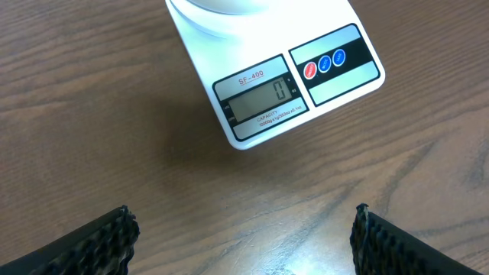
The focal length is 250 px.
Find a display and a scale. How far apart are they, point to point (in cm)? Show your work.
Display: at (269, 95), depth ≈ 21.2 cm
Scale: at (284, 57), depth ≈ 21.6 cm
Gap across the image ≈ 3.6 cm
Depth gap = 21.6 − 21.2 = 0.4 cm
Straight-line distance = √(gap across the image² + depth gap²) = √(3.6² + 0.4²) = 3.6 cm
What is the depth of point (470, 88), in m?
0.23
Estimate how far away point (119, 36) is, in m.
0.24
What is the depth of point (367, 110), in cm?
22.7
